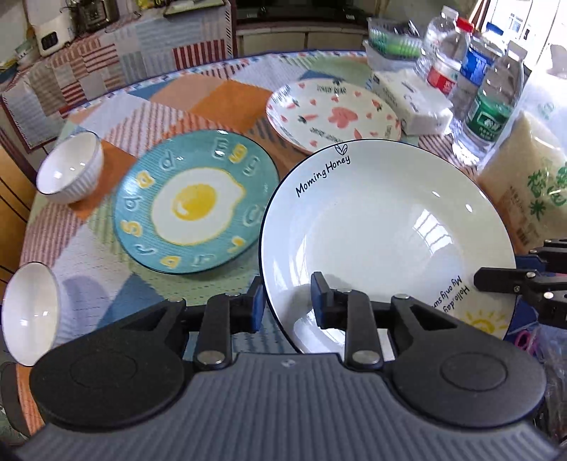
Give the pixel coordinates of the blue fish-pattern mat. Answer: Not visible.
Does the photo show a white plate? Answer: Yes.
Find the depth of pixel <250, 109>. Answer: About 0.405 m.
